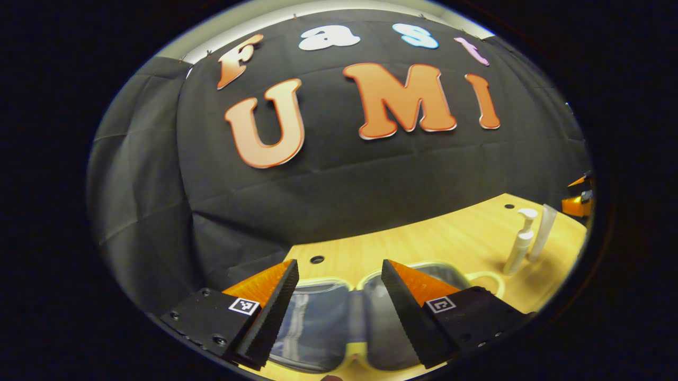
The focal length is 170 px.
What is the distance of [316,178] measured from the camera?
23.41 inches

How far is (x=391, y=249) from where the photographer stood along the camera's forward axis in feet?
1.842

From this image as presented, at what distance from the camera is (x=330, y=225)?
673 mm

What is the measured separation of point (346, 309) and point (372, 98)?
665 mm

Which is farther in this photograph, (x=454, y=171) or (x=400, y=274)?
(x=454, y=171)

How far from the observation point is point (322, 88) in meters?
0.464

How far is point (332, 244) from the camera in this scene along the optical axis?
698 mm

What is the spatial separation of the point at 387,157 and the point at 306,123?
30.5 cm

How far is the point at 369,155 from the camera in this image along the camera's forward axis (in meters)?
0.552

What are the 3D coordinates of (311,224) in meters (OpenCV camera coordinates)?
(-0.108, 0.144, 0.676)

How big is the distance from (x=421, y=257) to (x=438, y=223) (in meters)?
0.229

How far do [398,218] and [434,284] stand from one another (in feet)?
1.908

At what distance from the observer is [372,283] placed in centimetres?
34.6

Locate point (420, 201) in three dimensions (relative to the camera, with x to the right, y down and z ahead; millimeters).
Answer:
(321, 36, 606)

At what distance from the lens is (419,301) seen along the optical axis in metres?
0.072

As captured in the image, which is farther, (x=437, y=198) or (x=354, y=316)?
(x=437, y=198)

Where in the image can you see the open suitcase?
[339, 327]

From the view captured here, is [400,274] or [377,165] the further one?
[377,165]
